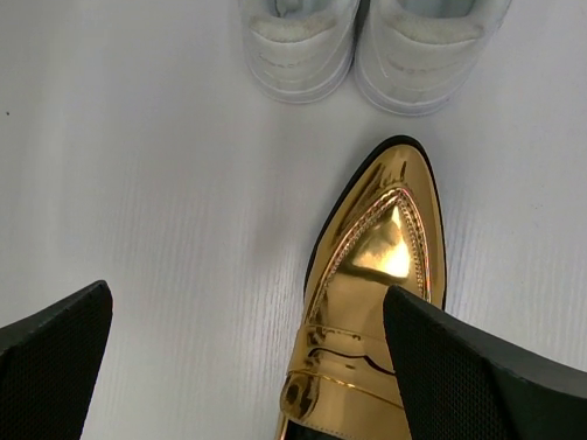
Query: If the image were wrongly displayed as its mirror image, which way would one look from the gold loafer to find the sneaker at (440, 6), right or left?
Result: Left.
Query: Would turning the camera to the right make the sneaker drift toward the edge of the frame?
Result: No.
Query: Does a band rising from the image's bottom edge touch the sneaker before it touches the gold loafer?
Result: No.
